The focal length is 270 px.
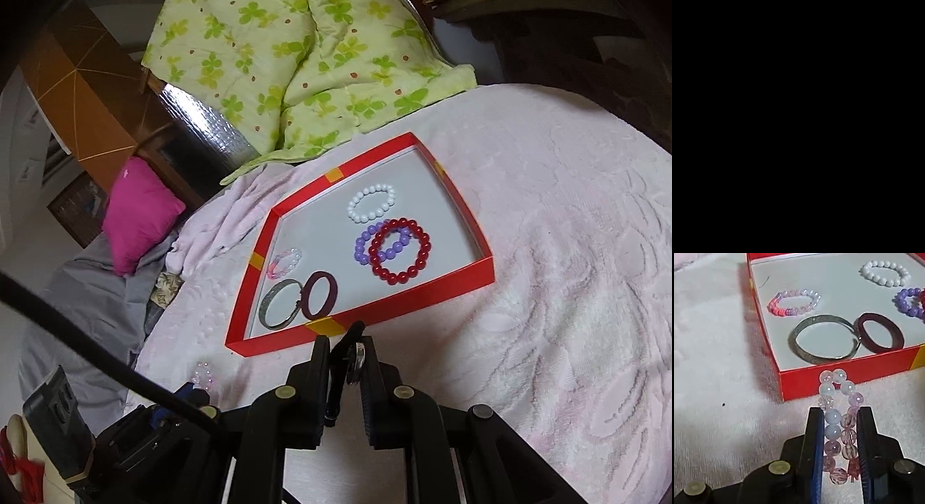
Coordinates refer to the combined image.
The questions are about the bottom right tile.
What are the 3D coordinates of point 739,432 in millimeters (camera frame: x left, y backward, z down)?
(45, -198, 40)

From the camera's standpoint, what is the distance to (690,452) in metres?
0.18

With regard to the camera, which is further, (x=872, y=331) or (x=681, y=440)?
(x=872, y=331)

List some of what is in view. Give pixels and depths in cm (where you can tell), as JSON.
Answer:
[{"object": "red tray", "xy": [881, 367], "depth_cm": 20.9}, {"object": "pink-and-white bead bracelet", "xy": [839, 422]}]

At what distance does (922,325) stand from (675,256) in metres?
0.43

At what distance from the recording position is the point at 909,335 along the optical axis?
0.819ft

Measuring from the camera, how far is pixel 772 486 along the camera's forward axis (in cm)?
7.5

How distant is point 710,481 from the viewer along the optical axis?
0.17 metres

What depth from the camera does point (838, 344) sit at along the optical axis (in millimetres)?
244

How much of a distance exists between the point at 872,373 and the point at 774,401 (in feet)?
0.26

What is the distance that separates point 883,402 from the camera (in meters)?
0.20

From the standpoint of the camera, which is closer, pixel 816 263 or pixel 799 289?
pixel 799 289

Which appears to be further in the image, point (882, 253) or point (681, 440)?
point (882, 253)

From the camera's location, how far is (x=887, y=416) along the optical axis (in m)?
0.20

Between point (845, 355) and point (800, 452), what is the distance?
14.8cm

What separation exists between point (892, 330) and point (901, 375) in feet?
0.18

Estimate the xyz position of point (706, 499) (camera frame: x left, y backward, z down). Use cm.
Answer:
(2.8, -7.2, 3.6)

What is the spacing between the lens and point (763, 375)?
0.777 feet
